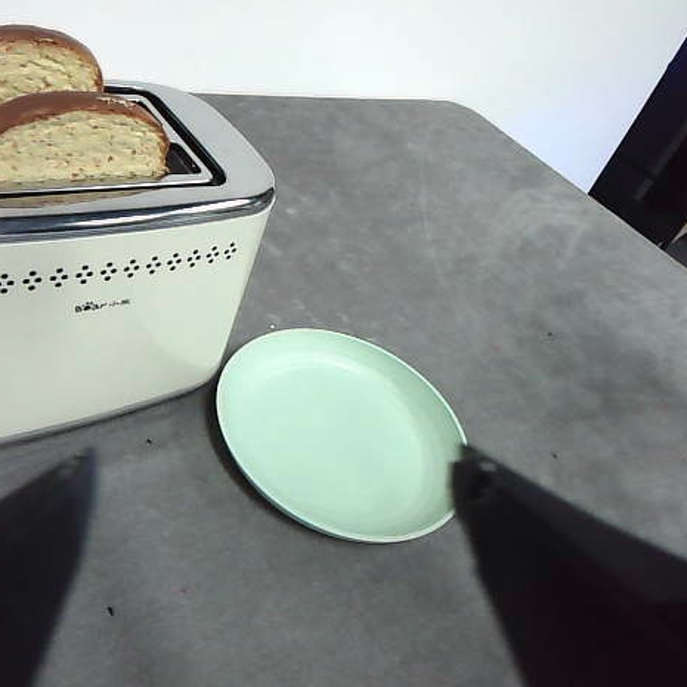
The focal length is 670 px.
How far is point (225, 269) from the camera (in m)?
0.411
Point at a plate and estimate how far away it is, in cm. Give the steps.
Pixel: (336, 429)
Endpoints: (217, 413), (458, 456)
Size in pixels = √((458 - 217)² + (456 - 413)²) = 245 px
Real size ≈ 19.3 cm
Distance = focal length × real size / size in pixels = 670 × 19.3 / 245 = 52.8 cm
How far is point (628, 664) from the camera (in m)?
0.080
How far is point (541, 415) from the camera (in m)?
0.609
